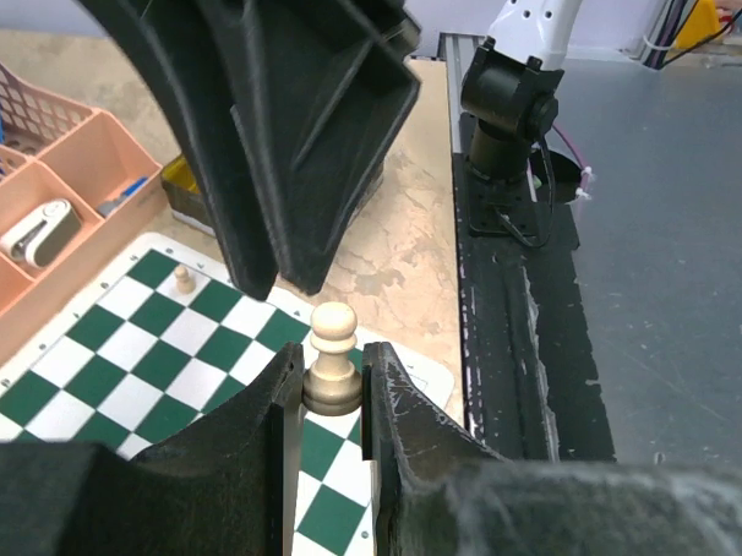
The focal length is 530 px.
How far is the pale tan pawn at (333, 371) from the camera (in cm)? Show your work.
True size ≈ 2.9 cm
Opposite edges: (333, 301), (333, 415)
Size in pixels = 415 - 301 = 114 px
Depth = focal length * true size / size in pixels = 530 * 2.9 / 114 = 13.5 cm
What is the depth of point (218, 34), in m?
0.145
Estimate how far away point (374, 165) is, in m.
0.169
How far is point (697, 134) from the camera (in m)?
0.657
